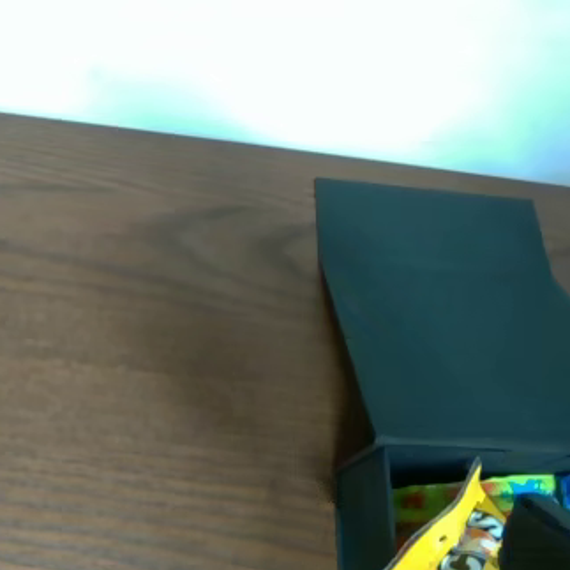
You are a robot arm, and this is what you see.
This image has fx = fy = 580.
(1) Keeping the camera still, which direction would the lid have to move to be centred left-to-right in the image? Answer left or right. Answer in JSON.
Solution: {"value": "left"}
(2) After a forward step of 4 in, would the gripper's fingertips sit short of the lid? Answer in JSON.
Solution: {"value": true}
